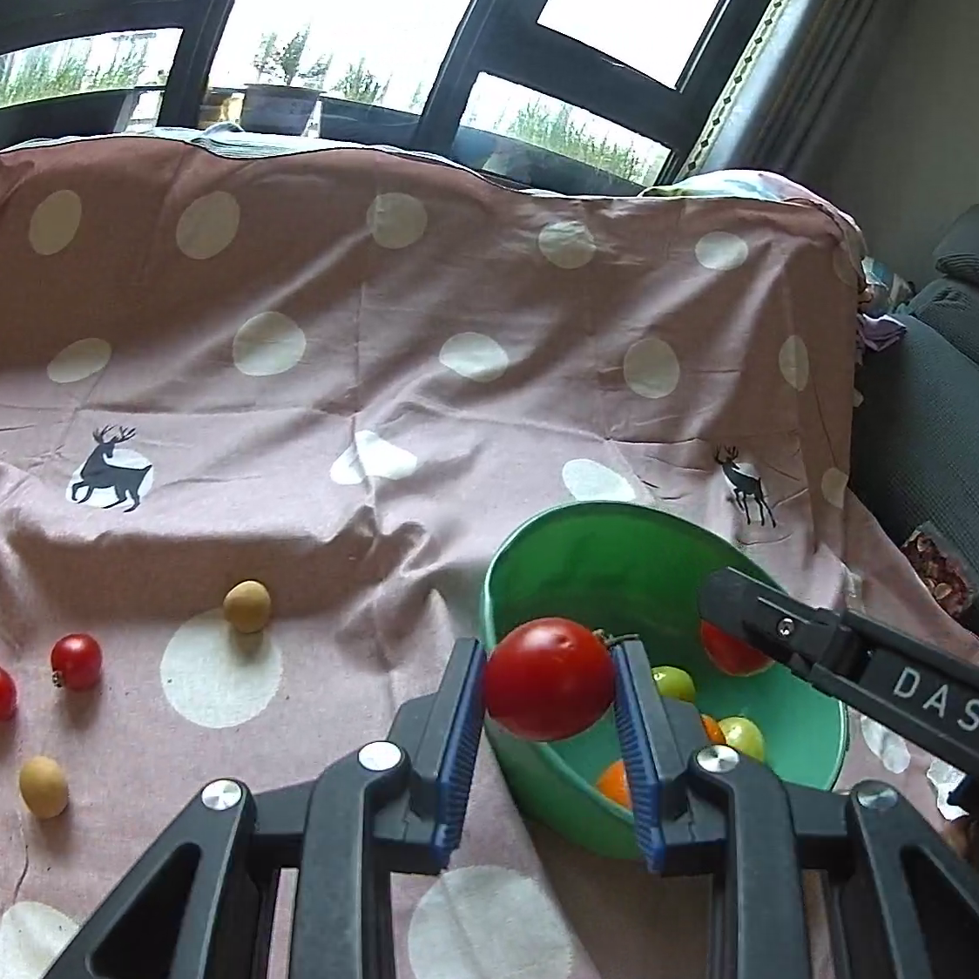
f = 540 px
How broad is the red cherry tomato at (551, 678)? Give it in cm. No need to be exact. 3 cm.
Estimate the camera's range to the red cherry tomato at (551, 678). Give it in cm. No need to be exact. 11 cm.
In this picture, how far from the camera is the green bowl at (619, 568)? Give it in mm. 337 mm.
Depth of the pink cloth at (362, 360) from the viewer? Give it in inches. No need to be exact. 17 in.
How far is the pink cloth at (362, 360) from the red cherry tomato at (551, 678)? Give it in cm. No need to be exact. 40 cm.
